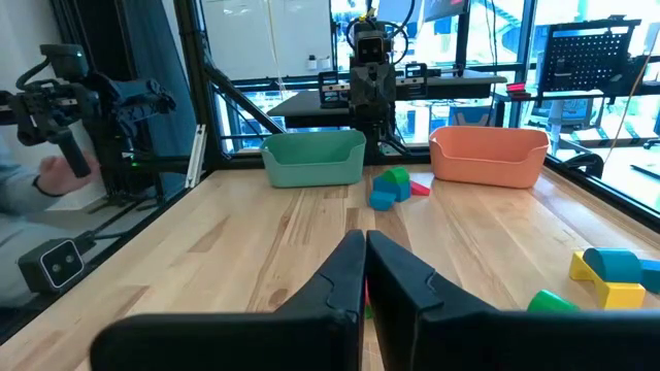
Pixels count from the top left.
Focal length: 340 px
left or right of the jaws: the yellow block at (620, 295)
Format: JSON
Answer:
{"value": "right"}
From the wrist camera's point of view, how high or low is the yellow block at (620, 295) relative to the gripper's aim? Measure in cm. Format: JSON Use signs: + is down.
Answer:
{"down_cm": 14.2}
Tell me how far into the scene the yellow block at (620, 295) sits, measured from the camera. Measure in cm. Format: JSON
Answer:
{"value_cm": 30.0}
